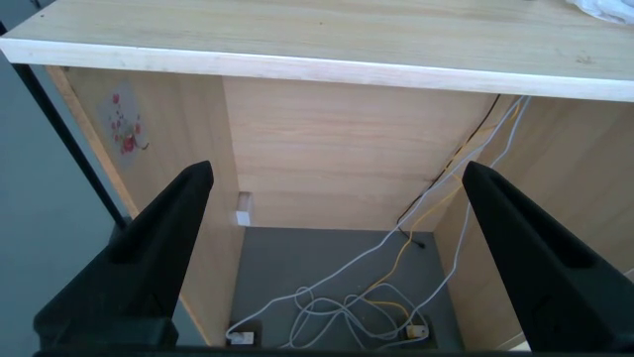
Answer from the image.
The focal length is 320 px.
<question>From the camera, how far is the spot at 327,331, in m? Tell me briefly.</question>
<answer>The range from the camera to the spot at 327,331 is 1.060m.</answer>
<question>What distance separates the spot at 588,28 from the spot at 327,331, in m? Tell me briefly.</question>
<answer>The spot at 588,28 and the spot at 327,331 are 0.984m apart.</answer>
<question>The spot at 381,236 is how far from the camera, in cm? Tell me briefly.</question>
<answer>In this image, the depth of the spot at 381,236 is roughly 127.8cm.</answer>
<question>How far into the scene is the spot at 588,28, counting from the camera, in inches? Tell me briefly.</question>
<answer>The spot at 588,28 is at a depth of 13.1in.</answer>
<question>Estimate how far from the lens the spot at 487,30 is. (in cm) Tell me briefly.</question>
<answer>The range from the camera to the spot at 487,30 is 30.9cm.</answer>
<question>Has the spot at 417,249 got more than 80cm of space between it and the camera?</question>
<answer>Yes</answer>
